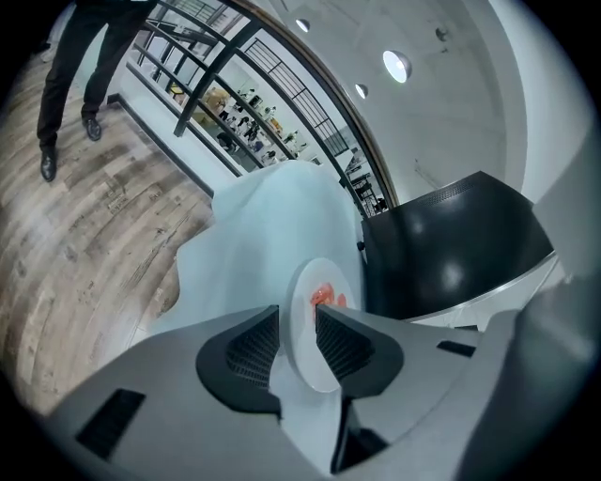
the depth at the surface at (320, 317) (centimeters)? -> I'd estimate 10.1 cm.
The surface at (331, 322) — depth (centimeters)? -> Roughly 8.9 cm from the viewpoint.
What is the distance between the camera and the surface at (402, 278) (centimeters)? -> 23.8 cm, roughly.
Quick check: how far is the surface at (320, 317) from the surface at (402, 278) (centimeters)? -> Estimated: 23.2 cm.
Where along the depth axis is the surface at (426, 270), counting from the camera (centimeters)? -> About 21.1 cm.
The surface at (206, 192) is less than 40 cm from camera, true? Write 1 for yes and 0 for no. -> 0
